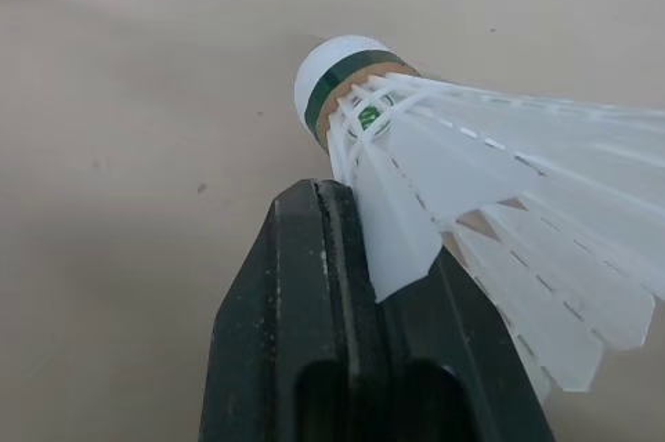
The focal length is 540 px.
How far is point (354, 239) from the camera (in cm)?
7.0
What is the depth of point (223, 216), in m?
0.110
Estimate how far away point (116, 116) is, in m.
0.131
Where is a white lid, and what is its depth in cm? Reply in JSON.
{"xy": [336, 49], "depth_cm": 11.4}
